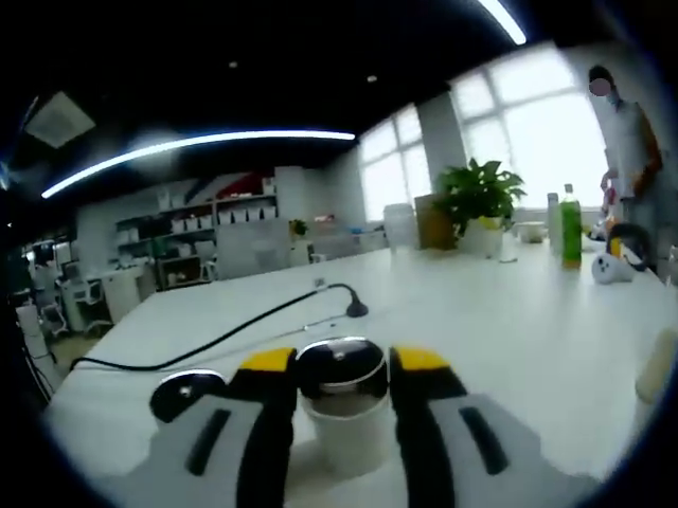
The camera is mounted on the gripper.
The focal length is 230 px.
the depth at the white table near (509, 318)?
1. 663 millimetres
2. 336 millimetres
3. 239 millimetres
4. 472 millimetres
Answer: 3. 239 millimetres
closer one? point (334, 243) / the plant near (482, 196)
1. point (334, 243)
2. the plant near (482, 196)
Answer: 2. the plant near (482, 196)
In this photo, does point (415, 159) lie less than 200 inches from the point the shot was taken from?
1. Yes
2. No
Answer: 1. Yes
